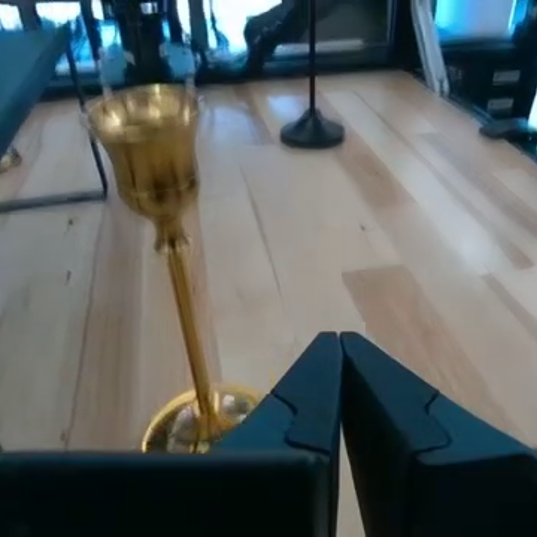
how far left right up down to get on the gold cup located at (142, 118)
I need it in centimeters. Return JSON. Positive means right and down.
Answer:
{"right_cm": -5.1, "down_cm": -5.1}
